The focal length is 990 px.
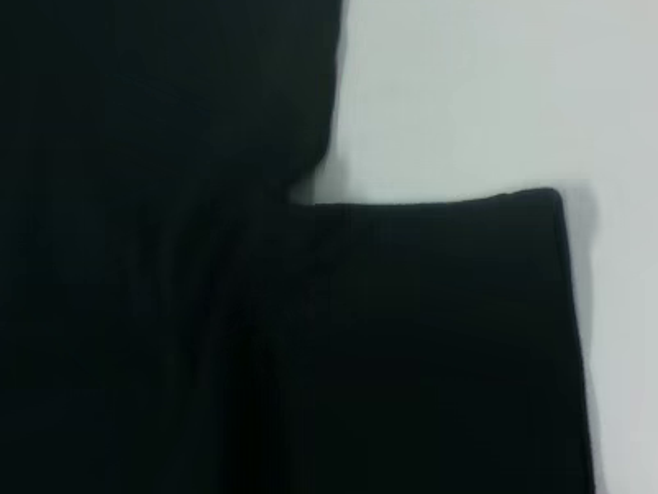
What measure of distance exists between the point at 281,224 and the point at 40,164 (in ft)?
0.363

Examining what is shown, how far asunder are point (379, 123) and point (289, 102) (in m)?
0.034

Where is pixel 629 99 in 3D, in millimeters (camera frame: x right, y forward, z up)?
(79, 265, 39)

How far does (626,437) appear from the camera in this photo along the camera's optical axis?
24.1 centimetres

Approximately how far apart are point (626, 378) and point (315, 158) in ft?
0.375

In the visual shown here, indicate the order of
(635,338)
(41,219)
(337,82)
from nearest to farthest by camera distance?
(635,338), (337,82), (41,219)

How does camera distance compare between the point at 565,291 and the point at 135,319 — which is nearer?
the point at 565,291

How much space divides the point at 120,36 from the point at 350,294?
0.143m

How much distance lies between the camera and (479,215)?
0.273m

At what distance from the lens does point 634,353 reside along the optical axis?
0.245 m

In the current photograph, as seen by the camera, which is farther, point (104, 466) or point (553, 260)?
point (104, 466)

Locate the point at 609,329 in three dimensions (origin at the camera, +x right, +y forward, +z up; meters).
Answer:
(0.070, 0.250, -0.021)

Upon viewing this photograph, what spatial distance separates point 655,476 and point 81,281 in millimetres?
194

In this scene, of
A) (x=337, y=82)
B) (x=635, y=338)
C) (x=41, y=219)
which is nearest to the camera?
(x=635, y=338)

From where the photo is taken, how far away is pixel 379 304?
0.279 metres

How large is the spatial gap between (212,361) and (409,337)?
0.064 metres

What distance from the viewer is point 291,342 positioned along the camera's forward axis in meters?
0.288

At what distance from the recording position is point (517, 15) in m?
0.287

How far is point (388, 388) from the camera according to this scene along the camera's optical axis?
0.271 metres

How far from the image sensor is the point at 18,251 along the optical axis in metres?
0.354

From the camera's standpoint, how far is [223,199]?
31.5cm

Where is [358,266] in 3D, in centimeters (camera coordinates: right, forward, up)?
(0.9, 28.6, -0.6)

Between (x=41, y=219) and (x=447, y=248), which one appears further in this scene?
(x=41, y=219)
